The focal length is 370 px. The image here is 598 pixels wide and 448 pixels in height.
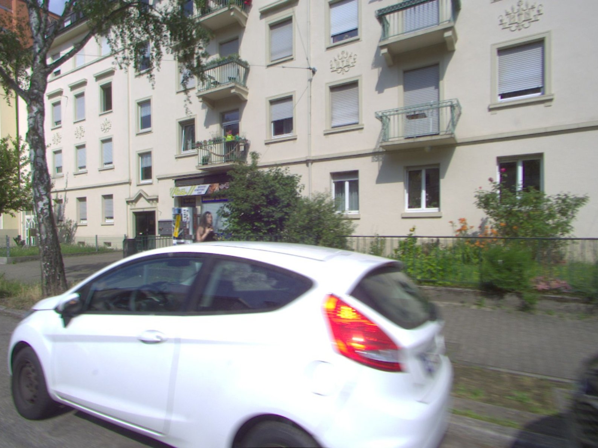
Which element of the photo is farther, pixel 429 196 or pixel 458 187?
pixel 429 196

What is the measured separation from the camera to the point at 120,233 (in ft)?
69.3

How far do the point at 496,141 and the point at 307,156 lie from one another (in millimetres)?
6625

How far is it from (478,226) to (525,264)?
244 inches

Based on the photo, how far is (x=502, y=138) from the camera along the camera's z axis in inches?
453

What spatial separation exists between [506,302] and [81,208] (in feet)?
82.2

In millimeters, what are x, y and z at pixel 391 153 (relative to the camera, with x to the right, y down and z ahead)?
(3241, -2412, 13203)

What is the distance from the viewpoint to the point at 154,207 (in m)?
19.8

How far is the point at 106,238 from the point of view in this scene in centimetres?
2180

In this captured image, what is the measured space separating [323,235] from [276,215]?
215 centimetres

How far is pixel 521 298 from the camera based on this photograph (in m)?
6.16

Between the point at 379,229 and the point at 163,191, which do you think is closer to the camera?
the point at 379,229

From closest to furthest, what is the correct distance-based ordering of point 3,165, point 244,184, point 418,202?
point 244,184, point 418,202, point 3,165

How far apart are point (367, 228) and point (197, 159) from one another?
9.28 m

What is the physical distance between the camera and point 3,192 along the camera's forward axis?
20104 millimetres

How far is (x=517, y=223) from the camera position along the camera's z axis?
9.72 metres

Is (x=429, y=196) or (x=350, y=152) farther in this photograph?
(x=429, y=196)

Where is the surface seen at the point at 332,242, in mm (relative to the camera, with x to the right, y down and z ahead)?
(739, 406, 8137)

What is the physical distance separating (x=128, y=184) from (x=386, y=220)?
15.1 m

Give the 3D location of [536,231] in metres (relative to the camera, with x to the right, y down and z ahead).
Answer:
(5.73, 0.17, 9.12)

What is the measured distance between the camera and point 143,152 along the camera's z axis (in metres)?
20.2

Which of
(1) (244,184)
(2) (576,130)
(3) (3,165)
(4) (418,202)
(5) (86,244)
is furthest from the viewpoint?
(3) (3,165)

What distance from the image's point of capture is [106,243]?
72.3 ft
